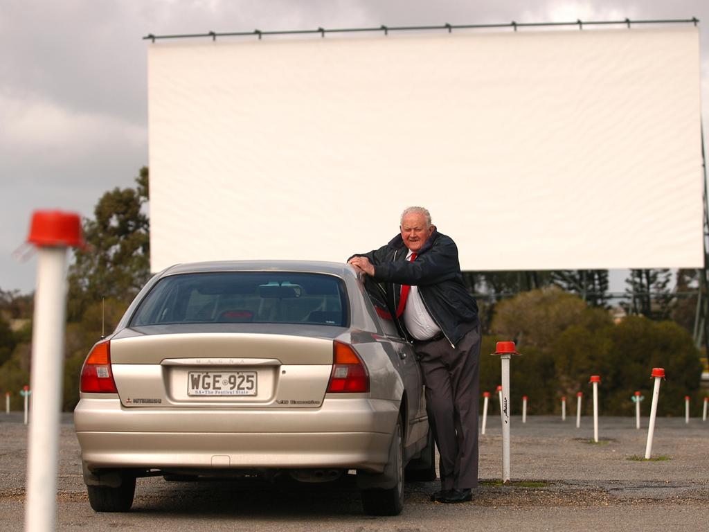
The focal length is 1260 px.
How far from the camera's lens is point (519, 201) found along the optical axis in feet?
125

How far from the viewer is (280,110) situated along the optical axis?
39.0m

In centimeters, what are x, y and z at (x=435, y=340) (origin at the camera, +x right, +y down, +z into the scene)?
(48, 44, 749)

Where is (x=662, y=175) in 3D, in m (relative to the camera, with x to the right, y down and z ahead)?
(9.35, -2.75, 38.34)

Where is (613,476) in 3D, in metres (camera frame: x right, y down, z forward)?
(1.87, 1.52, 9.11)

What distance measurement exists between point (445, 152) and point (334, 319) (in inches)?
1264

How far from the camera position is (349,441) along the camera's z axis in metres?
5.95

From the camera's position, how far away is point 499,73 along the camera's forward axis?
3828 cm

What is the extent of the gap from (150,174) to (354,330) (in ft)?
112

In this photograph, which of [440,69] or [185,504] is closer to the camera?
[185,504]

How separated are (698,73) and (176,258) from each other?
17.0 meters

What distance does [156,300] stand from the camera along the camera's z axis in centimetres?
671

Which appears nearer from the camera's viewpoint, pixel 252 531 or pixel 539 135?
pixel 252 531

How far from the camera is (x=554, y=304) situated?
40.7 m

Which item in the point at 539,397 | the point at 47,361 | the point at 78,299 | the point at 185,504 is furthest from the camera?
the point at 78,299

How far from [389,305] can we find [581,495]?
5.31ft

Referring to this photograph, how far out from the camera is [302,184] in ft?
127

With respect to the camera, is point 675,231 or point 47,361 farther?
point 675,231

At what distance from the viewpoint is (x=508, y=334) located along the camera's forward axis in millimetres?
41219

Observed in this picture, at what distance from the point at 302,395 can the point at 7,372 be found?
134 feet

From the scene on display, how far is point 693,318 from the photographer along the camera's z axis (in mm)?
43625

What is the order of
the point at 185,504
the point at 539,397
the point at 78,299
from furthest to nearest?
1. the point at 78,299
2. the point at 539,397
3. the point at 185,504

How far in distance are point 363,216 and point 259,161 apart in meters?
3.72
